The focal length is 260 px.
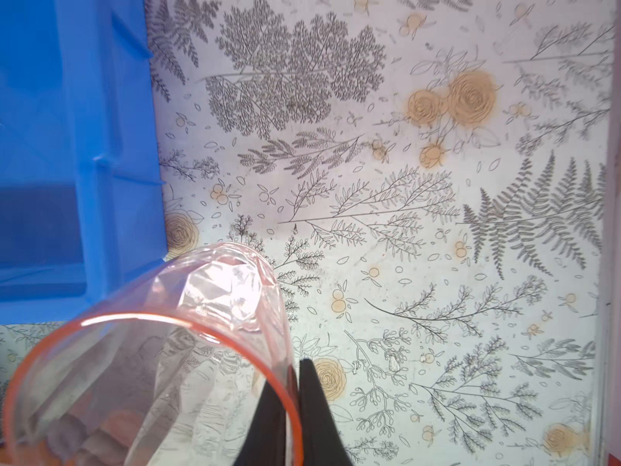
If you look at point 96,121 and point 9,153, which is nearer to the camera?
point 96,121

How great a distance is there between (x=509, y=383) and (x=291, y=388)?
26.9cm

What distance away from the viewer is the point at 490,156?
238 mm

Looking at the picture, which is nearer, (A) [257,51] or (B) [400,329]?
(A) [257,51]

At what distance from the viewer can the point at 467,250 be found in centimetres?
24.4

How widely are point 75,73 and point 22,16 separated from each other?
172 mm

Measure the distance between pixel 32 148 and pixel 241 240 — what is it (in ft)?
0.64

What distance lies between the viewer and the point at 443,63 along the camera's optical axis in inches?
9.01

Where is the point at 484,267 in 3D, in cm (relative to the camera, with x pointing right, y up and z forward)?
(15.4, -2.8, 24.6)

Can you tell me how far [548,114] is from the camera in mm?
238

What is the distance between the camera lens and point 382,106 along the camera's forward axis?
0.23 meters

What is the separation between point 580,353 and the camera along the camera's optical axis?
25.8cm

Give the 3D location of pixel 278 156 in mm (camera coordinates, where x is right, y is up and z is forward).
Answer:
(-29, 63, 227)

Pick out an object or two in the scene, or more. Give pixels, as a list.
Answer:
- pink glass (166,364)

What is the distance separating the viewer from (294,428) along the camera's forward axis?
0.243ft

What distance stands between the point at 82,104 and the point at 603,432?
47.1 centimetres

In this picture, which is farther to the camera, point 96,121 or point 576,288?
point 576,288

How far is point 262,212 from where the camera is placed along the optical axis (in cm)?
23.0
